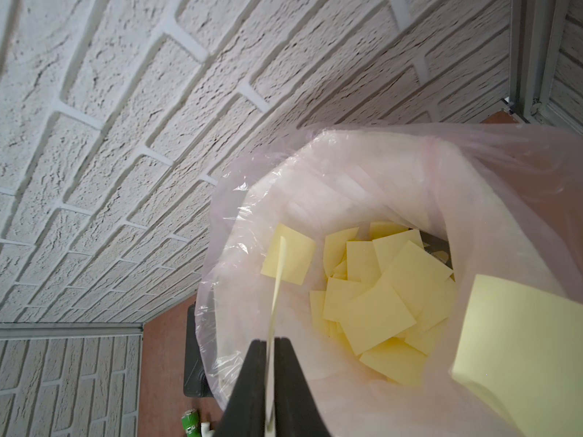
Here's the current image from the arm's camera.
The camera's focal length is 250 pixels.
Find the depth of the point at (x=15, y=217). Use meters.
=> about 0.337 m
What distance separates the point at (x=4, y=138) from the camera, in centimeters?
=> about 24.6 cm
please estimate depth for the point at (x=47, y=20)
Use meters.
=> about 0.185 m
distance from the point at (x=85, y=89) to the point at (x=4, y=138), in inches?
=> about 4.6 in
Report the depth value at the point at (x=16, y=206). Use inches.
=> about 12.7 in
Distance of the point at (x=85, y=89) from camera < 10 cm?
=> no
